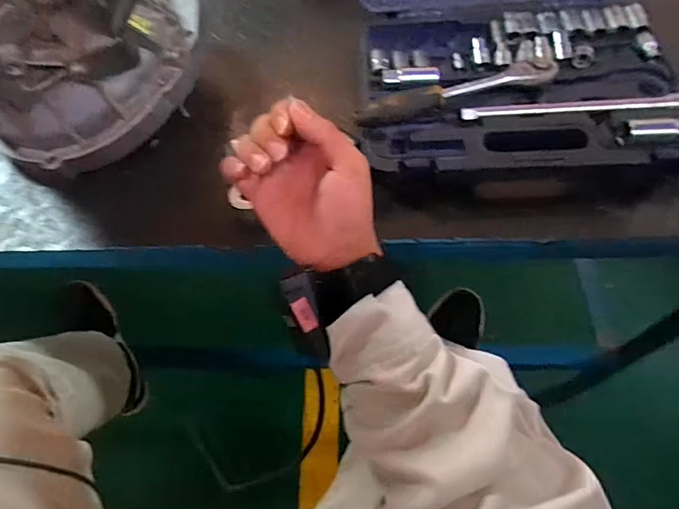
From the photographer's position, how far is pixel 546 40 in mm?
583

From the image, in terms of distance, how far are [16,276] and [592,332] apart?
1.115m

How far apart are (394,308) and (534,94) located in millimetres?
358

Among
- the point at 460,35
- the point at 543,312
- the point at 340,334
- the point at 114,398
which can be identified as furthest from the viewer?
the point at 543,312

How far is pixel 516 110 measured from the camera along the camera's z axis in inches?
21.19

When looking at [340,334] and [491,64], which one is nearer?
[340,334]

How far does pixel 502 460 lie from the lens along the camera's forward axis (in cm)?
30.9

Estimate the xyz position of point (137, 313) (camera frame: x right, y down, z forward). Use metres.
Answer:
(-0.364, 0.107, 0.823)

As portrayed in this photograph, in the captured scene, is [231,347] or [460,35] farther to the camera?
[231,347]

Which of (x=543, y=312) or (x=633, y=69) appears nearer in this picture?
(x=633, y=69)

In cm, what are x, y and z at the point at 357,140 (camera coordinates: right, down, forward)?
(1.9, -12.9, 53.3)

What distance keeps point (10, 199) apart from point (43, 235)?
75 mm

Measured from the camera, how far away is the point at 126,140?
547 millimetres

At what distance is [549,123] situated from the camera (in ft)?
1.713

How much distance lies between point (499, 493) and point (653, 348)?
0.610 meters

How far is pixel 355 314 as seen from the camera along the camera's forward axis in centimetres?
33.2

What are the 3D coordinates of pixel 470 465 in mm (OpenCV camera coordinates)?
(84, 136, 309)

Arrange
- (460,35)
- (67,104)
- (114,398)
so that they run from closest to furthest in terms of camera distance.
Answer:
(67,104) < (460,35) < (114,398)

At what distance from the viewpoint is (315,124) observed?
0.325 metres

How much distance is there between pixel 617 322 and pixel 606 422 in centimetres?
19.9

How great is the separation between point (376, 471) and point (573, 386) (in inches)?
30.84

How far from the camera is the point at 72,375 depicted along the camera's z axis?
1.772 ft

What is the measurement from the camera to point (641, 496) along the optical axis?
0.840 m
